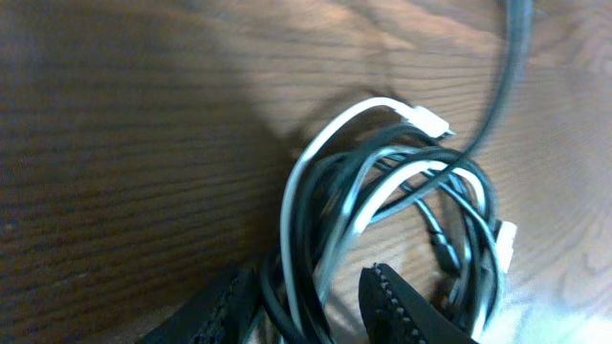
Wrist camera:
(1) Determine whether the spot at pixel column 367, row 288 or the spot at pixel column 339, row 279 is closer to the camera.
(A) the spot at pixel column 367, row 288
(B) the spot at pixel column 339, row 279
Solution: A
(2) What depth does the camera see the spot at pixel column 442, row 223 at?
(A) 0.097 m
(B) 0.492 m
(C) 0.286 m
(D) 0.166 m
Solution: D
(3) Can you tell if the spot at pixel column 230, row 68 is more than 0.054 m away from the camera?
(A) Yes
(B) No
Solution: A
